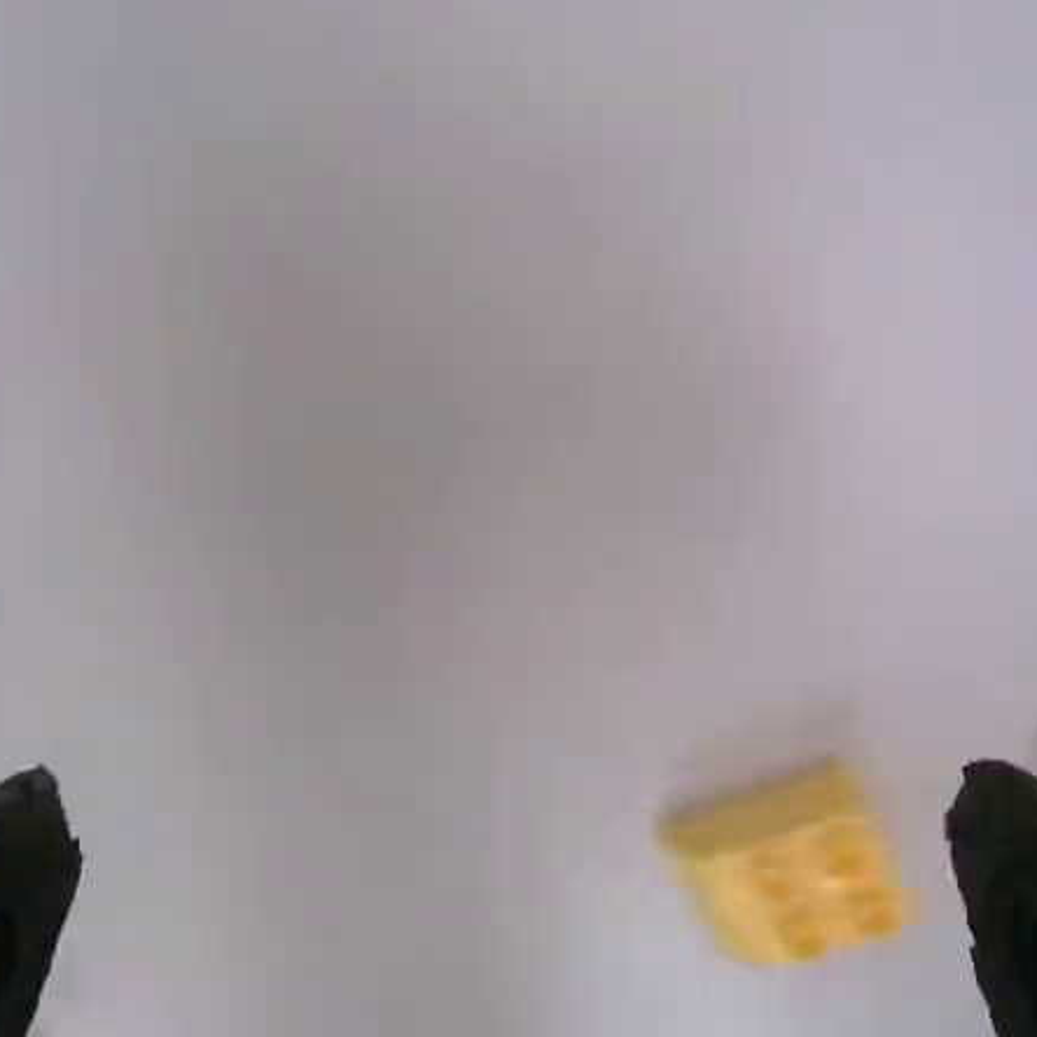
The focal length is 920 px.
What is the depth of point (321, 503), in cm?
21.1
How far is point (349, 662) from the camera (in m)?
0.221
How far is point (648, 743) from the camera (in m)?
0.216
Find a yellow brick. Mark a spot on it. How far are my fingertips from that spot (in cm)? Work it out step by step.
Where the fingertips would meet: at (515, 816), depth ~ 9.5 cm
Yellow brick: at (788, 862), depth ~ 19.7 cm
Ahead = object depth - fingertip depth = 19.7 - 9.5 = 10.2 cm
Right of the fingertips ~ 6.0 cm
Down from the fingertips ~ 4.7 cm
Straight-line distance = sqrt(ahead**2 + right**2 + down**2) = sqrt(10.2**2 + 6.0**2 + 4.7**2) = 12.7 cm
